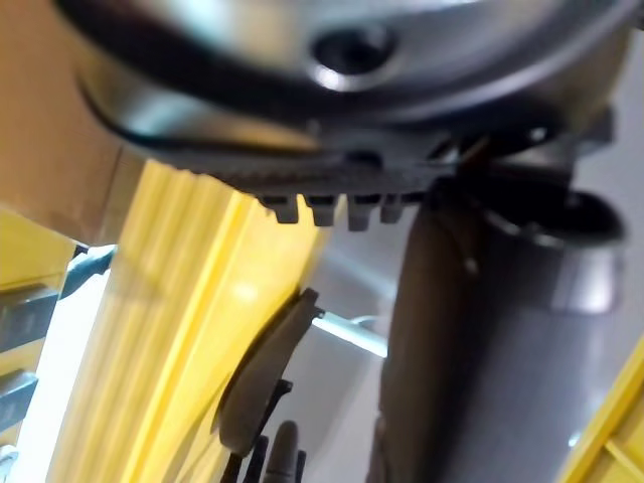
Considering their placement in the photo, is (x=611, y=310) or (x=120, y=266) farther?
(x=120, y=266)

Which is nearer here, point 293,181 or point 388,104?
point 388,104

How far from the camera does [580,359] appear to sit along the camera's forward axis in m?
0.046

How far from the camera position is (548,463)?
2.04 inches

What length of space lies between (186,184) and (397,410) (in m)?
0.103

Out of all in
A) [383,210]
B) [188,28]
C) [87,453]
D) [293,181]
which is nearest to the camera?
[188,28]

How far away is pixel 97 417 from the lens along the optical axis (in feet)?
0.479

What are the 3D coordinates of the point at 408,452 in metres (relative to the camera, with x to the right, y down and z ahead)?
(0.015, 0.041, 0.065)

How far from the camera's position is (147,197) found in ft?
0.377

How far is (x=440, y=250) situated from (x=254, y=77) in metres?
0.041

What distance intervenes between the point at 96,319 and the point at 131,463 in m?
0.076

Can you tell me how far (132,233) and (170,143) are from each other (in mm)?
86

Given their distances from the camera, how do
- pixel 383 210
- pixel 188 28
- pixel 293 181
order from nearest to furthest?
1. pixel 188 28
2. pixel 293 181
3. pixel 383 210

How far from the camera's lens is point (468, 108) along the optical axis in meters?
0.046

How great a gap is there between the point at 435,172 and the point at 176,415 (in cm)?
18.5

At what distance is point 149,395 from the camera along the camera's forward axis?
139 millimetres

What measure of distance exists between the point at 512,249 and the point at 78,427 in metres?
0.205

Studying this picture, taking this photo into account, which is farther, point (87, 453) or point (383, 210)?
point (87, 453)

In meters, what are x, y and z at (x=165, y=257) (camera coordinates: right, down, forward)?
(-0.068, -0.001, 0.120)

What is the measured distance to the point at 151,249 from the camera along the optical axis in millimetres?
120

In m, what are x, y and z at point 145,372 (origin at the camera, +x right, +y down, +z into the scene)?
(-0.085, 0.051, 0.136)

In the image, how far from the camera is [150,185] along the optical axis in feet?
0.373

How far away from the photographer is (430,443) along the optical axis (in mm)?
59
